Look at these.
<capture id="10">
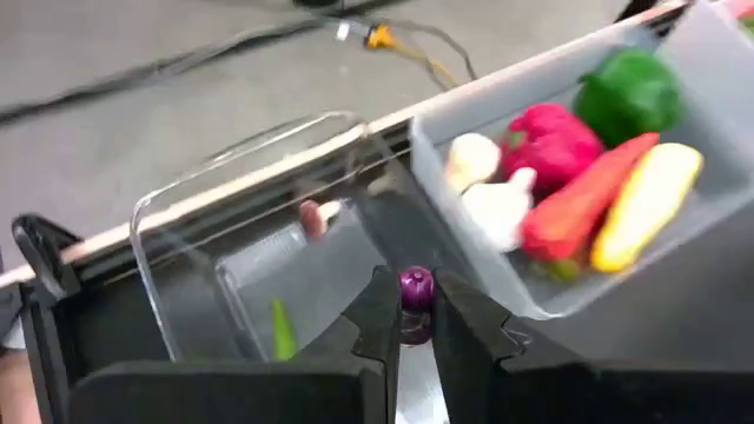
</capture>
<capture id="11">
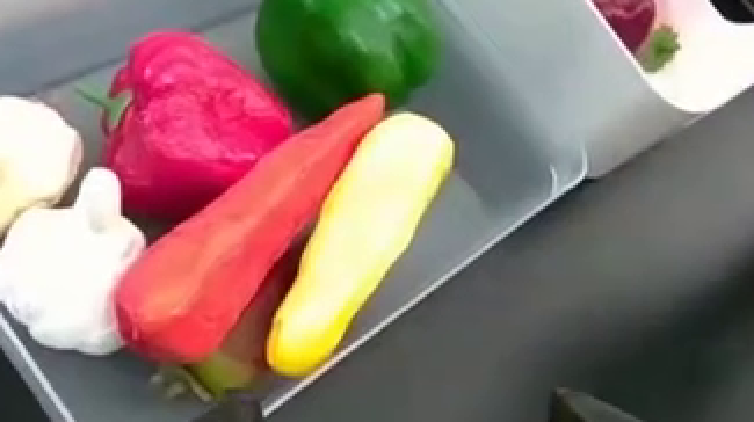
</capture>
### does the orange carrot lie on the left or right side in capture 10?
right

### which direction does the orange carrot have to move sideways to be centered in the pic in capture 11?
right

